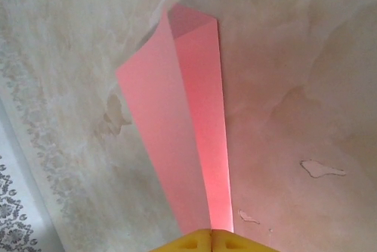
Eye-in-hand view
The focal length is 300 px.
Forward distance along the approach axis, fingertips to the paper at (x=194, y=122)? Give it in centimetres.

5.9 centimetres

